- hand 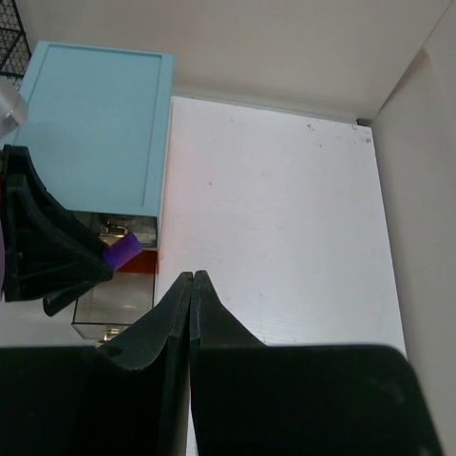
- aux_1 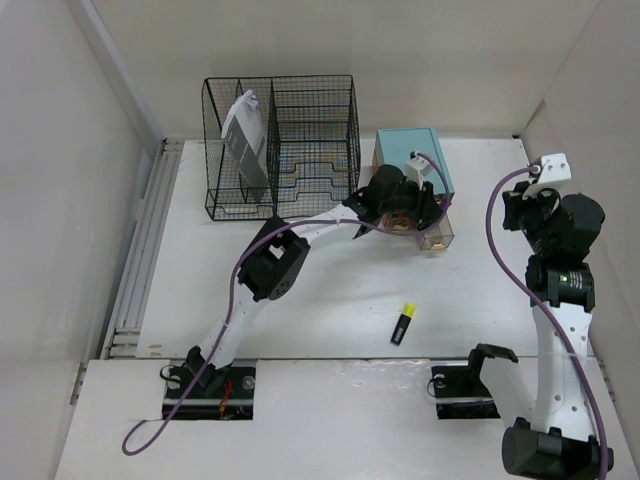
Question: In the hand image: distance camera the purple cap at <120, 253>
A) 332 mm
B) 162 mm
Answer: A

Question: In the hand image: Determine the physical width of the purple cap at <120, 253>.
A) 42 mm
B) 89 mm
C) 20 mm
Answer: C

